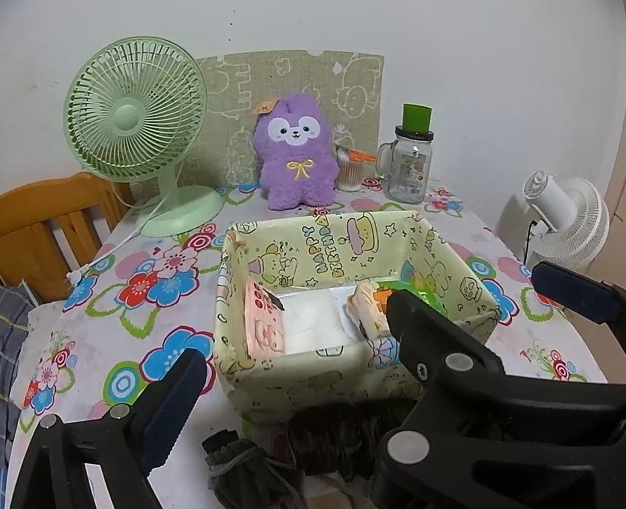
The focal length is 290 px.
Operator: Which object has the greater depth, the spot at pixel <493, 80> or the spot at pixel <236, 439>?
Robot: the spot at pixel <493, 80>
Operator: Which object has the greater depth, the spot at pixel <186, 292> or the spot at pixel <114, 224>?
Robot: the spot at pixel <114, 224>
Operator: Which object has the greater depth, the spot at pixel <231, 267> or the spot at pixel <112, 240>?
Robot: the spot at pixel <112, 240>
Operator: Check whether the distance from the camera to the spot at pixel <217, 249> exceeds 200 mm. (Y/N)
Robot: Y
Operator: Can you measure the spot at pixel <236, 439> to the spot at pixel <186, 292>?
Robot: 208 mm
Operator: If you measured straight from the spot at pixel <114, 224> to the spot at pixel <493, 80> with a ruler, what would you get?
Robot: 961 mm
